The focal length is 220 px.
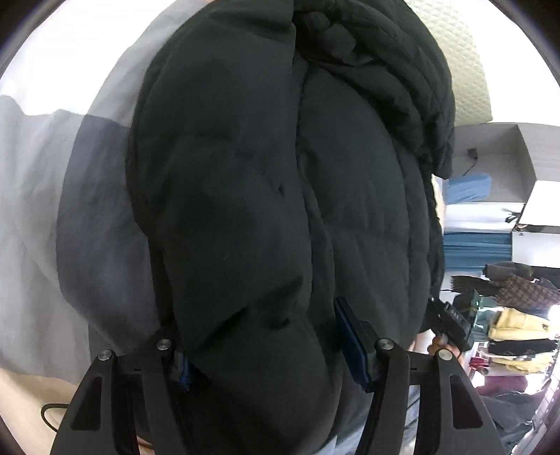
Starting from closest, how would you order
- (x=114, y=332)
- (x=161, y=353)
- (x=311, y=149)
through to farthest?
1. (x=161, y=353)
2. (x=114, y=332)
3. (x=311, y=149)

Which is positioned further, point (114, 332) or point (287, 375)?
point (114, 332)

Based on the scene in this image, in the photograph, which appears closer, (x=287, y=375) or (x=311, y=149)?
(x=287, y=375)

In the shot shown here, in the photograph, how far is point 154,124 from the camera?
0.078m

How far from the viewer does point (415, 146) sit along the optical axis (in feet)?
0.937

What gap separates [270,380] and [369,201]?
165 millimetres

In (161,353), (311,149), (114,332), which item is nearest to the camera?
(161,353)

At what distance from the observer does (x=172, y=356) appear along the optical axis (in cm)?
6.6

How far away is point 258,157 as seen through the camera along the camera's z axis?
0.097 m

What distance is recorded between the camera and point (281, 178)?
0.107 metres

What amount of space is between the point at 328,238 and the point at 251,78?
10.6 centimetres

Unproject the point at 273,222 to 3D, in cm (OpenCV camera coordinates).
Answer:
(-0.3, -0.2, 8.8)

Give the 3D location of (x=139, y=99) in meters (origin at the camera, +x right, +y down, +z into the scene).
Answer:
(-0.077, -0.074, 0.087)

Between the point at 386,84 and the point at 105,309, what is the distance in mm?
321

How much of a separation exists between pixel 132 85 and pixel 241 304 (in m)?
0.152

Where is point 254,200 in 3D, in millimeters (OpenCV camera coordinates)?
(-10, -11, 85)

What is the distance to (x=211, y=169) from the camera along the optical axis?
0.263ft

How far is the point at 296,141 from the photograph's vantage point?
146mm

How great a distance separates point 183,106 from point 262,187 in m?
0.052

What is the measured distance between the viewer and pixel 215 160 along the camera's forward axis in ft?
0.267

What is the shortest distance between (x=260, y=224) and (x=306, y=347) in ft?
0.170

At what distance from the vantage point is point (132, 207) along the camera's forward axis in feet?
0.338
